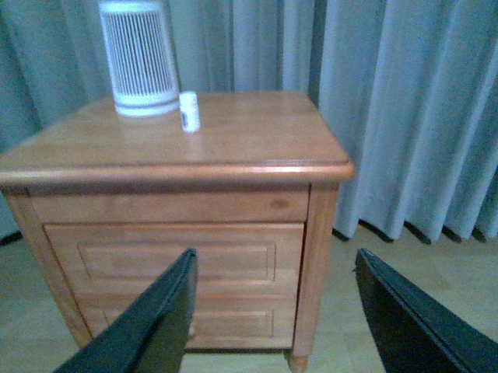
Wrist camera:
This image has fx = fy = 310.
how much distance between gripper fingers and the drawer at pixel (244, 258)
Report lengths in metres. Roughly is fine. 0.39
